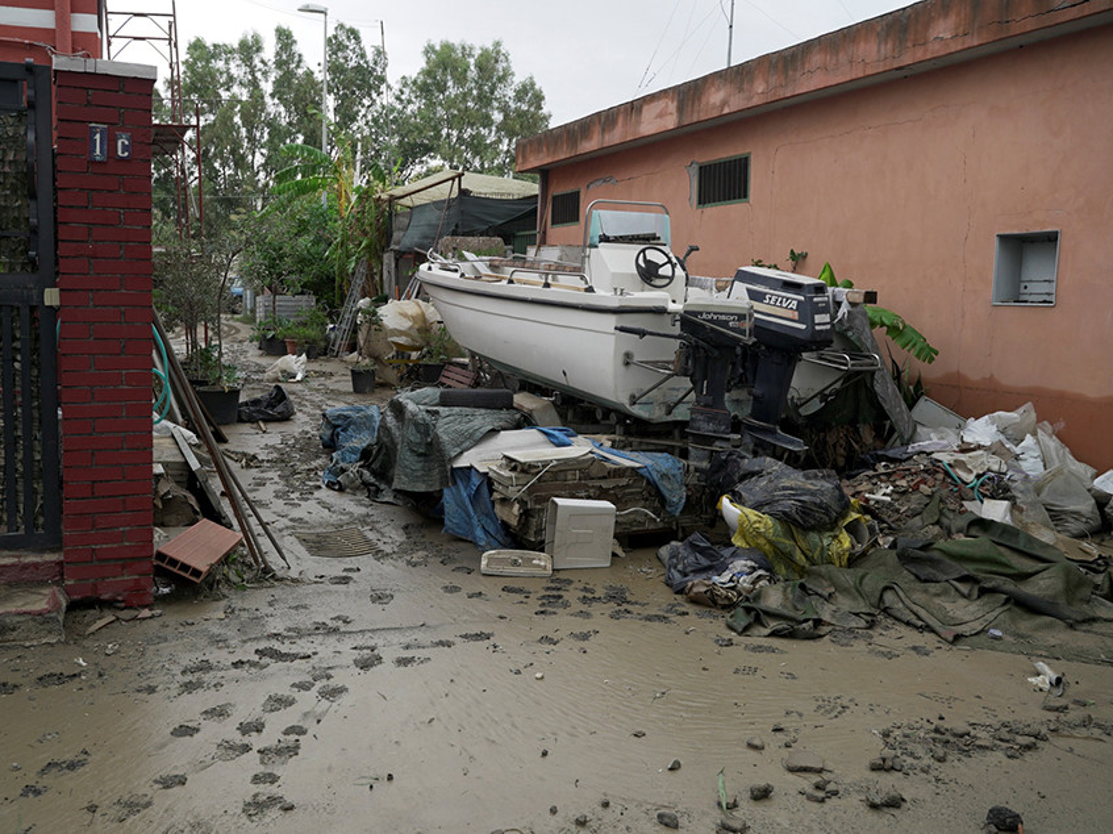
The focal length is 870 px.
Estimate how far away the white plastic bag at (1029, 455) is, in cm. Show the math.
Edge pixels: (1025, 435), (1037, 476)
Real span ~ 34.5 cm
Span in the image = sqrt((1037 - 1025)**2 + (476 - 435)**2) = 43 px
Depth = focal length * real span / span in the image = 870 * 34.5 / 43 = 698.0 cm
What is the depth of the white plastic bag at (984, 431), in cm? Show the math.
Edge pixels: (961, 434), (1002, 434)
Real span ~ 35.0 cm
Span in the image = 1002 - 961 = 41 px
Depth = focal length * real span / span in the image = 870 * 35.0 / 41 = 742.7 cm
